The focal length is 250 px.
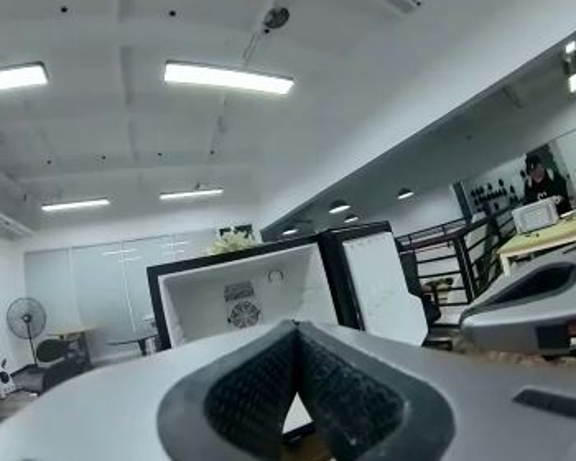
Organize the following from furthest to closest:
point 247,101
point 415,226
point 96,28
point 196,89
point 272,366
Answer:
1. point 415,226
2. point 247,101
3. point 196,89
4. point 96,28
5. point 272,366

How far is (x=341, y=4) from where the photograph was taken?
204.9 cm

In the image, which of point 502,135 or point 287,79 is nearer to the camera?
point 287,79

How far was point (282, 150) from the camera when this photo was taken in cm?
480.6

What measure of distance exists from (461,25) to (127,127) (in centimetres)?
455.2

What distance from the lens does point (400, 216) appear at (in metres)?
6.34

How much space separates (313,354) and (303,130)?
4389 millimetres

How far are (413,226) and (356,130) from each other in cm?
408.7

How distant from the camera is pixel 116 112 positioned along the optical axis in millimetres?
2893

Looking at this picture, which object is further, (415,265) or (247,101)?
(247,101)

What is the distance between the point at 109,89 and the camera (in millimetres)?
2451

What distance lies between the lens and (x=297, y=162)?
4487mm

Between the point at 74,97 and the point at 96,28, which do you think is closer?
the point at 96,28

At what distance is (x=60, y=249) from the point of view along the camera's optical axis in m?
4.08

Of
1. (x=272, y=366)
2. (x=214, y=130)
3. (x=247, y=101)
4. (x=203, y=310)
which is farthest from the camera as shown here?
(x=214, y=130)

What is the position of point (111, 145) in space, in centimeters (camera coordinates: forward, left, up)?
(356.4, 304.4, 138.6)

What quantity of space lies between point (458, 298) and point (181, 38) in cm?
441.7

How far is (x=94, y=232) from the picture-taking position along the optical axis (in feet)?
14.82

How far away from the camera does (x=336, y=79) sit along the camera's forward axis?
126.33 inches

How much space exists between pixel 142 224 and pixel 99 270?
1.32 m

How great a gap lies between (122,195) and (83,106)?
9.004 ft

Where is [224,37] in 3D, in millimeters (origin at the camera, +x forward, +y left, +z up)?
(2233, 720, 2139)

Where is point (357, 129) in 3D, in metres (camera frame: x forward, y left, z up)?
(3.143, -0.964, 1.378)
